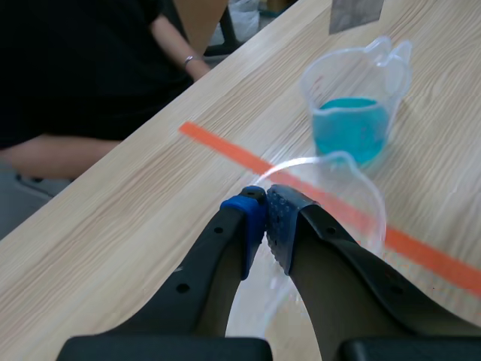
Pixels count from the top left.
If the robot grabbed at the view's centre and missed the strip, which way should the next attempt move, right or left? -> right
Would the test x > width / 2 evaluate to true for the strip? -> yes
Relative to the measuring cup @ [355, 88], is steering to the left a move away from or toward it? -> away from
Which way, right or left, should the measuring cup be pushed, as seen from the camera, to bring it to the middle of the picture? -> left
